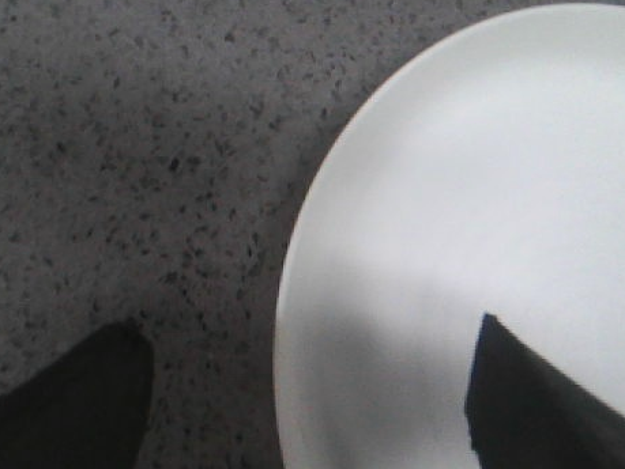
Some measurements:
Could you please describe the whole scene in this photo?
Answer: A smooth, round white plate rests on a dark grey speckled surface, partly cut off by the edge of the photo. Two dark, blurry gripper fingertips reach in from the bottom of the view. Nothing appears to be on the visible part of the plate.
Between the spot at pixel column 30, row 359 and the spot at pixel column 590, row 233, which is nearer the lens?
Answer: the spot at pixel column 30, row 359
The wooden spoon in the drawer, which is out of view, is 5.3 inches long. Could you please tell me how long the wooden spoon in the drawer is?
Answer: 5.3 inches
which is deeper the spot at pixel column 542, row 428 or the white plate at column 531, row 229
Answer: the white plate at column 531, row 229
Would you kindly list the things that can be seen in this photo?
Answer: A white plate, a dark speckled surface and two dark gripper fingertips.
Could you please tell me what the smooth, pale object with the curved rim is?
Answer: It looks like a white plate.
